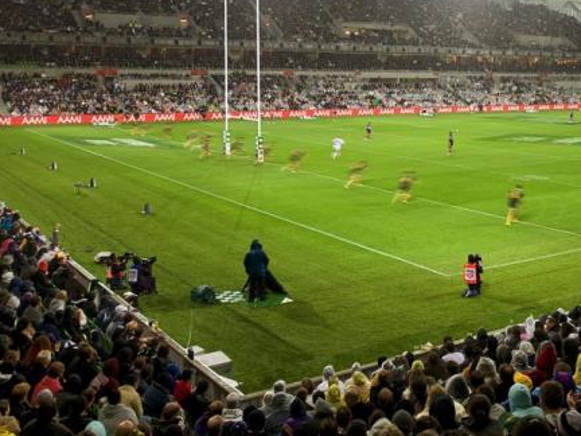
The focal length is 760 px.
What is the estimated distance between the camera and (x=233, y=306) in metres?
18.2

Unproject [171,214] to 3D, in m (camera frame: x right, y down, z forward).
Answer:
(-3.72, -0.21, 27.62)

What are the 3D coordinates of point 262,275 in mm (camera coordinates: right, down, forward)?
(-471, 1250, 18132)

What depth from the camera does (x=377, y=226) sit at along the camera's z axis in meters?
24.6

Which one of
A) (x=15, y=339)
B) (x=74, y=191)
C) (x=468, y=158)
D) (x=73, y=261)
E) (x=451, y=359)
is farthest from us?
(x=468, y=158)

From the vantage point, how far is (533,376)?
972cm

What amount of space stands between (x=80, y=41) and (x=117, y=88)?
12358 mm

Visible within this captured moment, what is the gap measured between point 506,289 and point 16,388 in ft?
37.6

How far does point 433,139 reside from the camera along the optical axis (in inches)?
1904

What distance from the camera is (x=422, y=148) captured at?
43.5 m

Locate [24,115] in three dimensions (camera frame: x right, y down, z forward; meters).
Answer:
(-18.63, -7.87, 62.27)

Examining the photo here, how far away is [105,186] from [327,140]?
1813 centimetres

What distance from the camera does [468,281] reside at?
17.6m

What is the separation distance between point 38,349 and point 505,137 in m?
41.6

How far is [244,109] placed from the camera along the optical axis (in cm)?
6895

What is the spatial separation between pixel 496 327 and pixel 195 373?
6.06 meters

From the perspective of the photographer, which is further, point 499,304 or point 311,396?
point 499,304

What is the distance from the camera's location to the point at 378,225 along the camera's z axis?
2478 cm

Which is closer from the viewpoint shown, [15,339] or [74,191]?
[15,339]

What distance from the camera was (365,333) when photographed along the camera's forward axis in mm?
15847

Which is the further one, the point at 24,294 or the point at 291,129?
the point at 291,129

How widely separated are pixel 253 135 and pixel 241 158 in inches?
444

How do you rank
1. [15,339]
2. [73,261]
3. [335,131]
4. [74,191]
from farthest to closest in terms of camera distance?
[335,131]
[74,191]
[73,261]
[15,339]
